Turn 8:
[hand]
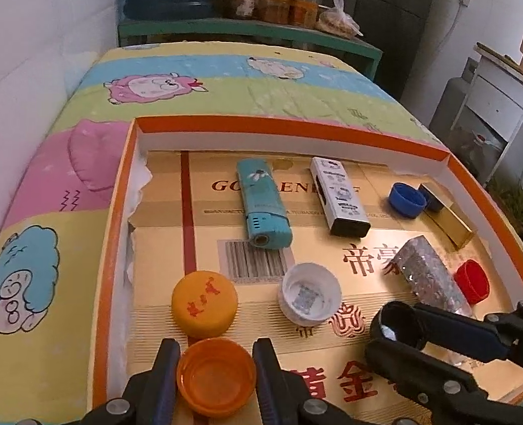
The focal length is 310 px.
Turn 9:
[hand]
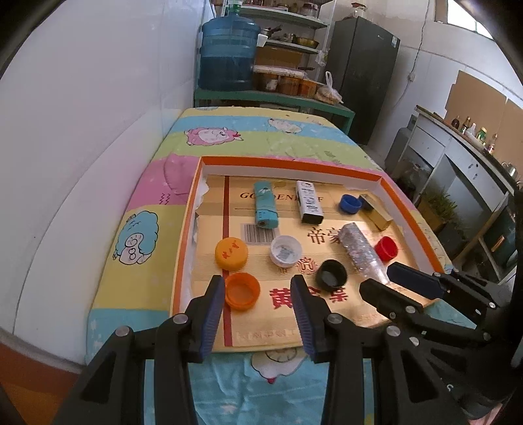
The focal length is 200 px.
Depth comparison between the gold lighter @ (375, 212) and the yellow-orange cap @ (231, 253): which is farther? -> I think the gold lighter.
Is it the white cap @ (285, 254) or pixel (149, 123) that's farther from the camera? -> Probably pixel (149, 123).
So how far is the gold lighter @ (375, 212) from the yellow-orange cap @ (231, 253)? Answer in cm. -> About 20.4 cm, straight-line.
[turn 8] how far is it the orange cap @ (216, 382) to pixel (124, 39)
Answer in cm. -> Just about 89.6 cm.
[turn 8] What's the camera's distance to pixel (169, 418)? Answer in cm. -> Roughly 7.7 cm.
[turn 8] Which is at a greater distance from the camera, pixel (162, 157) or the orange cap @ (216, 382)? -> I think pixel (162, 157).
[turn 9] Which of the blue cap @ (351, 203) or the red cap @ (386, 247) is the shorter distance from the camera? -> the red cap
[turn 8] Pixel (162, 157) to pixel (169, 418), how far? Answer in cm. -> ~18.5 cm
